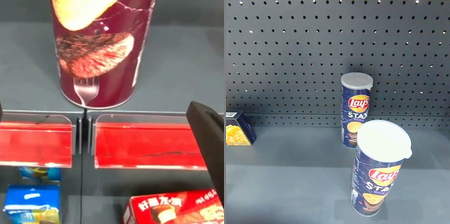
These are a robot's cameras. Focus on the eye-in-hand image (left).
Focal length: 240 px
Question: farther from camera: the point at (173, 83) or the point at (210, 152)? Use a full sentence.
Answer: Between the point at (173, 83) and the point at (210, 152), the greater distance from the camera belongs to the point at (173, 83).

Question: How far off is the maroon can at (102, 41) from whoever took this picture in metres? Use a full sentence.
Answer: Measured from the camera, the maroon can at (102, 41) is 0.15 metres away.

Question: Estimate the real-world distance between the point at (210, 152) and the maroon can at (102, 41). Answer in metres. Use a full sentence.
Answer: The distance separating the point at (210, 152) and the maroon can at (102, 41) is roughly 0.09 metres.

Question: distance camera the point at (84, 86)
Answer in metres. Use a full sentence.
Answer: Along the camera's viewing axis, the point at (84, 86) is 0.18 metres out.

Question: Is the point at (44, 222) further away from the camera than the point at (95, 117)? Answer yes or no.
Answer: yes

